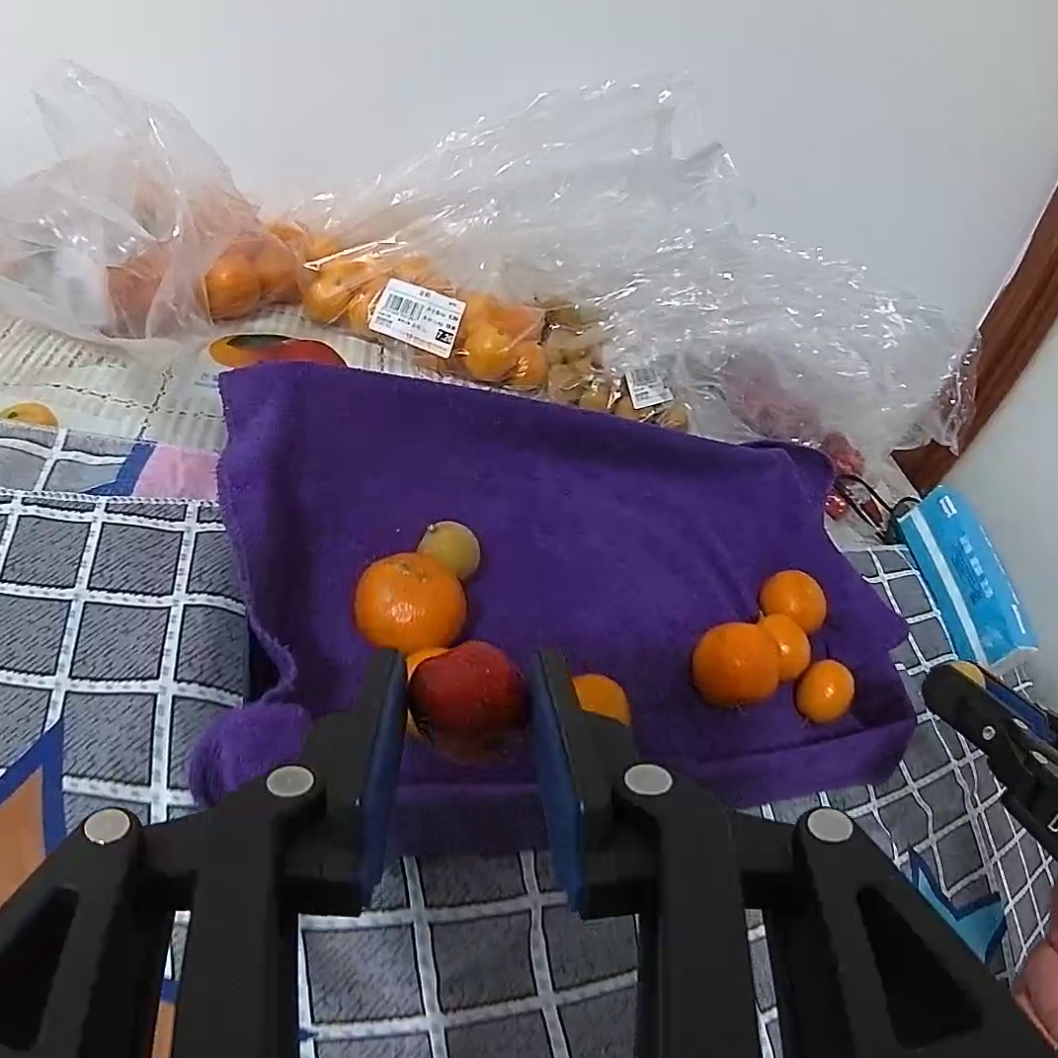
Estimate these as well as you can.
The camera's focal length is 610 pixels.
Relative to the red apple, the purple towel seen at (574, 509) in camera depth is farther.
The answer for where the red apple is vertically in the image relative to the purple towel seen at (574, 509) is down.
